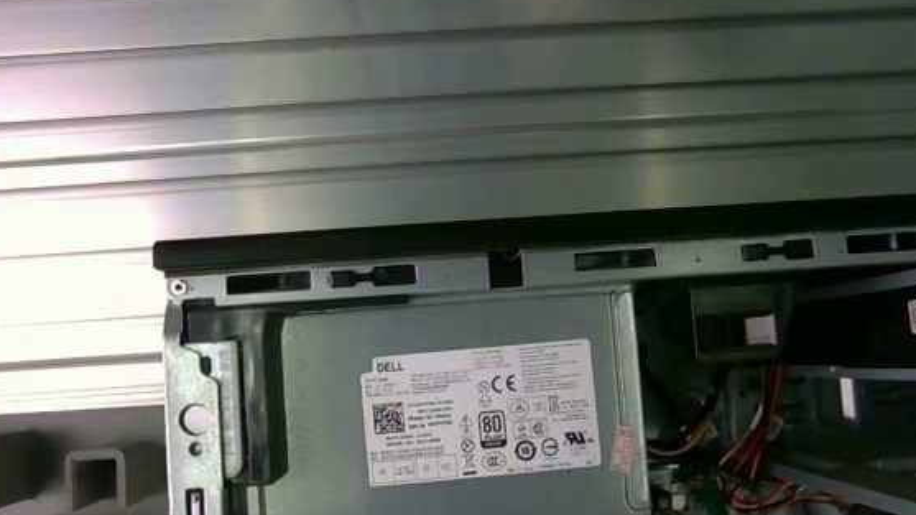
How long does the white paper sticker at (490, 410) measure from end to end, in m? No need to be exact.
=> ~0.08 meters
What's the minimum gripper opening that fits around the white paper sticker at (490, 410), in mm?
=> ~42 millimeters
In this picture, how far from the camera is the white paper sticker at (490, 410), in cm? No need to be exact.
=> ~22 centimeters
